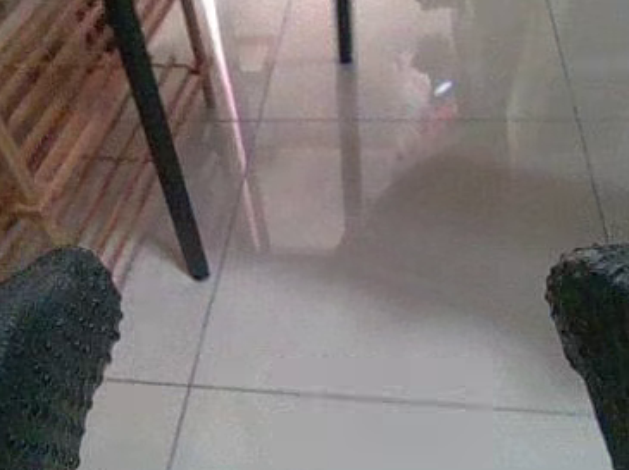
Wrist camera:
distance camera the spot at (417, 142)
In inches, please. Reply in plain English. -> Relative to the camera, the spot at (417, 142) sits at a depth of 43.1 inches.
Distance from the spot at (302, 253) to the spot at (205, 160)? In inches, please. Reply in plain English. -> The Euclidean distance from the spot at (205, 160) to the spot at (302, 253) measures 10.2 inches.
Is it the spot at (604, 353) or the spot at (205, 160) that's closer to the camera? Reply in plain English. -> Comparing how far the spot at (604, 353) and the spot at (205, 160) are from the camera, the nearer is the spot at (604, 353).
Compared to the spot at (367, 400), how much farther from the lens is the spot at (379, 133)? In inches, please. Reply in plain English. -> The extra depth of the spot at (379, 133) over the spot at (367, 400) is 11.8 inches.
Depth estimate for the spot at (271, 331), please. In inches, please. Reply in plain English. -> Judging by eye, the spot at (271, 331) is 35.1 inches from the camera.
